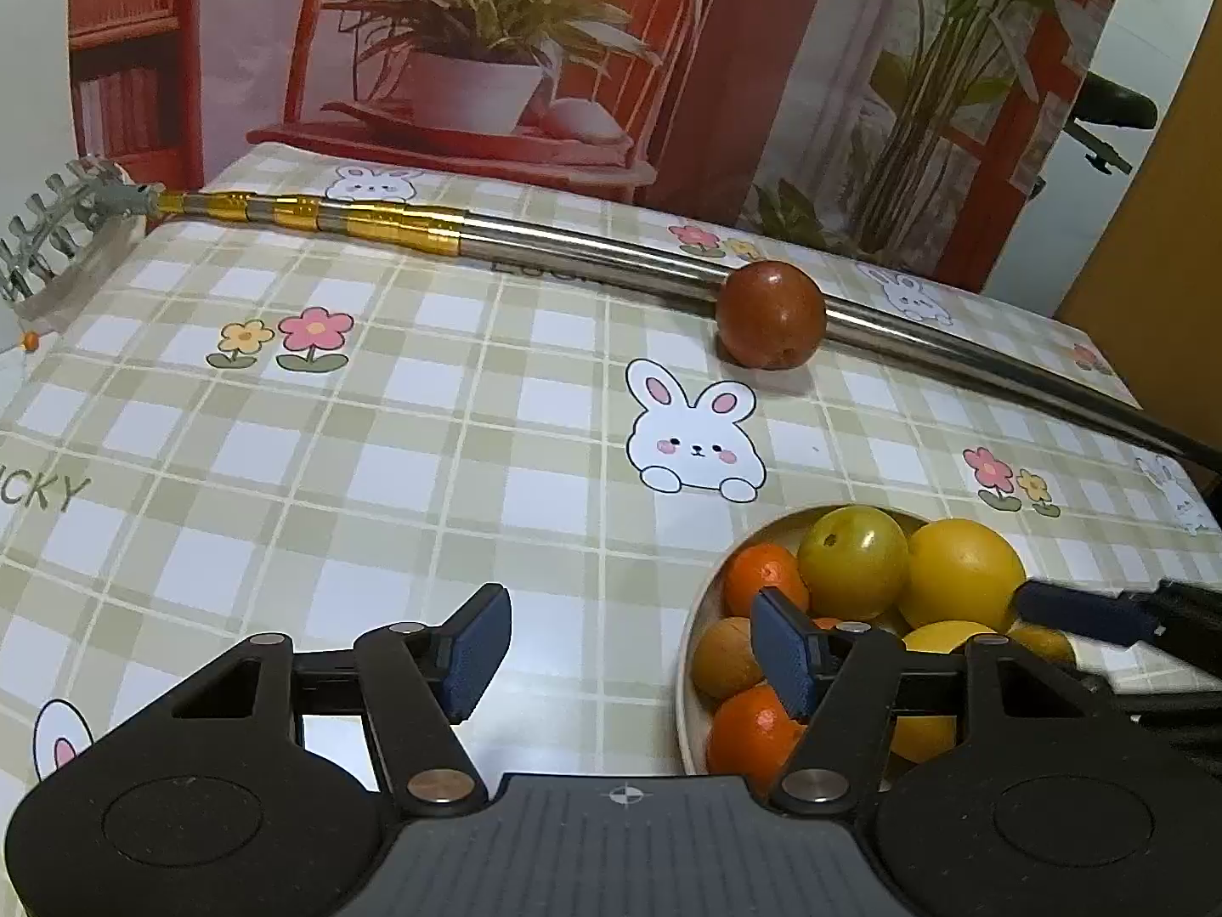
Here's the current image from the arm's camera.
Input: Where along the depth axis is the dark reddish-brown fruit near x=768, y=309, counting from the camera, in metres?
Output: 0.320
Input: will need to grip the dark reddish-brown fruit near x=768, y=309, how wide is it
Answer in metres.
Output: 0.060
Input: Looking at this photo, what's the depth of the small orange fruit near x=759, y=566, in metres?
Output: 0.204
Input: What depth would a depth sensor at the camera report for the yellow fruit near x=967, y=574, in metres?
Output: 0.213
